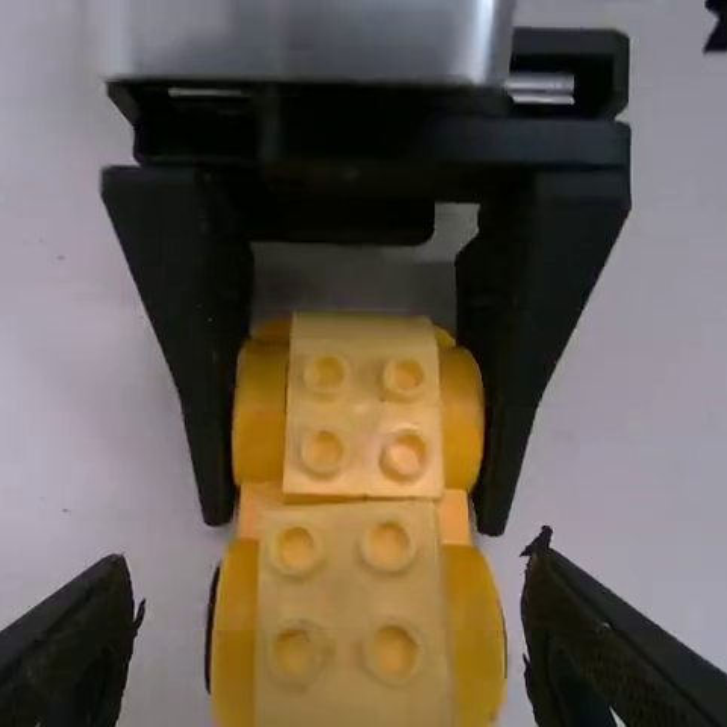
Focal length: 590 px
Direction to move the gripper sideways, away from the yellow curved block at column 234, row 617: right.
Horizontal move in the image needed to bring the pale yellow studded block at column 355, row 652 to the yellow curved block at column 234, row 617: left.
The vertical direction in the image that takes the gripper toward the pale yellow studded block at column 355, row 652 is down.
